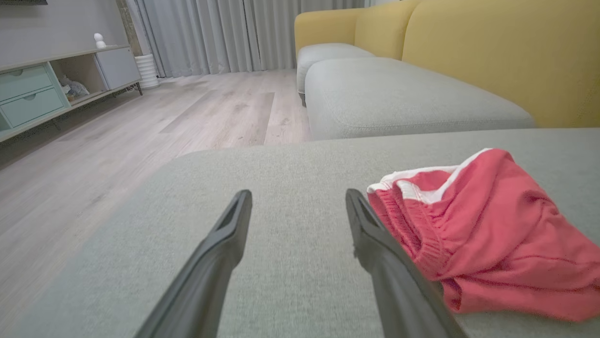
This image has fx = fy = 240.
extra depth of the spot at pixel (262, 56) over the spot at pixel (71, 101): 160.0 cm
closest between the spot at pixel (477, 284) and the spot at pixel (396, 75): the spot at pixel (477, 284)
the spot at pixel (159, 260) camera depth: 22.2 cm
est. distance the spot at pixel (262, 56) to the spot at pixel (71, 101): 230.2 cm
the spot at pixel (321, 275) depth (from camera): 19.4 cm
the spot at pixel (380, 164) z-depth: 33.4 cm
